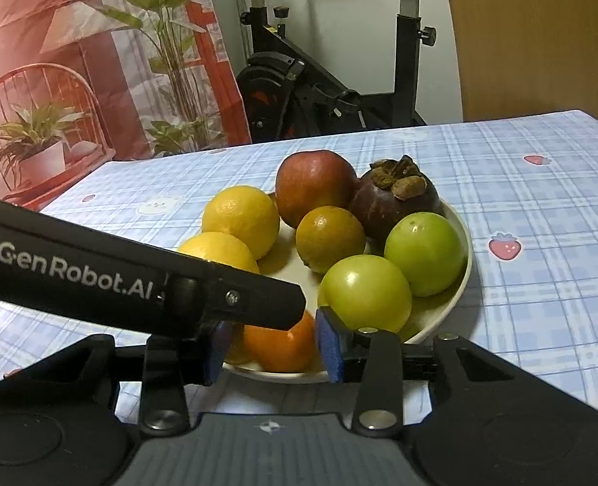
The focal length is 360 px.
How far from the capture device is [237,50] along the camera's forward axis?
55.87 inches

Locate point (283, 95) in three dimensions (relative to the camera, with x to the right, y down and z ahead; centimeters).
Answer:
(-5.0, -51.1, 119.8)

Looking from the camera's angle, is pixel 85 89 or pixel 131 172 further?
pixel 85 89

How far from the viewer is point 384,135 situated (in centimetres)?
45.0

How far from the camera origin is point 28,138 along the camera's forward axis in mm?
757

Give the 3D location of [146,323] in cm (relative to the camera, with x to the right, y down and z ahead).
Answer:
(-3.3, 1.8, 7.3)

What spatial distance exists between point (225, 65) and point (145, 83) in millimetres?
310

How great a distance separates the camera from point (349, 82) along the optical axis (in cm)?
134.3

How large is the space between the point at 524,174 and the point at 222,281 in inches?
12.40

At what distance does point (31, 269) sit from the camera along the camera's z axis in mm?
56

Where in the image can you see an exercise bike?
(321, 87)

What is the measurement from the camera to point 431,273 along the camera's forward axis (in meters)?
0.178

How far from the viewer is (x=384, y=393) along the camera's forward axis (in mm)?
68

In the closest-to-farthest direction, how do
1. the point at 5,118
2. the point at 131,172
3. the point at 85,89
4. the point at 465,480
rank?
the point at 465,480, the point at 131,172, the point at 5,118, the point at 85,89

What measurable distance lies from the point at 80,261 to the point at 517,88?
0.613m

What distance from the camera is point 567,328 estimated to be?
159 mm

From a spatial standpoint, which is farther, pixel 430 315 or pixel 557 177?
pixel 557 177

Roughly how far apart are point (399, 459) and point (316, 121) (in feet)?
4.134
